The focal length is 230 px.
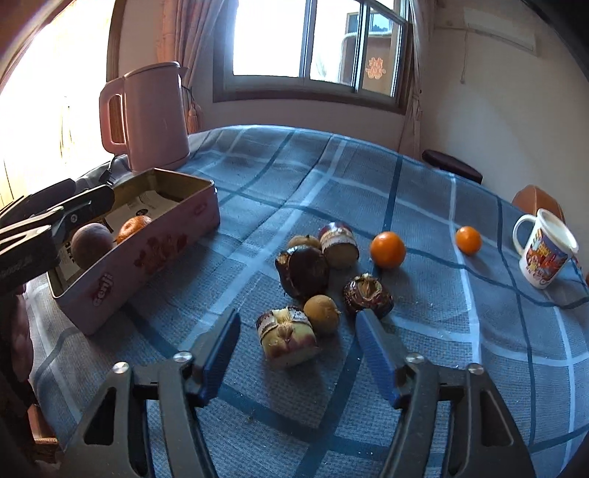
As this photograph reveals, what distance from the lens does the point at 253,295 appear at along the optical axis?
17.1 centimetres

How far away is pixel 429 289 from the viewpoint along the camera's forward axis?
18.9 cm

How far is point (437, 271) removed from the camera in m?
0.206

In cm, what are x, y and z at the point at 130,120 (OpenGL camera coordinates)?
(-31.8, 25.5, -28.5)

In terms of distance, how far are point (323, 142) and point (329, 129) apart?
4.195ft

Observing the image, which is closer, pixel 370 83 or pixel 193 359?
pixel 193 359

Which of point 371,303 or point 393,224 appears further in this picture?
point 393,224

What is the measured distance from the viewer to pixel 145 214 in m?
0.247

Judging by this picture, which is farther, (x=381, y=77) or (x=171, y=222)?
(x=381, y=77)

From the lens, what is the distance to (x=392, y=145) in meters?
1.915

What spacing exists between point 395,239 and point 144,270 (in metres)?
0.225

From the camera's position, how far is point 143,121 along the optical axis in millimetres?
295

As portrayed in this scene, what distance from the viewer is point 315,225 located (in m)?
0.245

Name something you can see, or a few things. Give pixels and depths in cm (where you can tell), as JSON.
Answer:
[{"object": "printed mug", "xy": [545, 253]}, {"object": "dark fruit", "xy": [305, 271], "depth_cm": 16.1}, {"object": "brown round fruit", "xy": [322, 314], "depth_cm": 14.0}]

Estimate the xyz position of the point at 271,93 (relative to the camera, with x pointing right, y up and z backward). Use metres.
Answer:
(-0.142, 0.905, -1.037)

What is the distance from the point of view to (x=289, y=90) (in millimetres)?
1081

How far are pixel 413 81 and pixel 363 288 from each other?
7.861 ft

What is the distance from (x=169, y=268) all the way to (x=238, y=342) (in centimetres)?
10.3
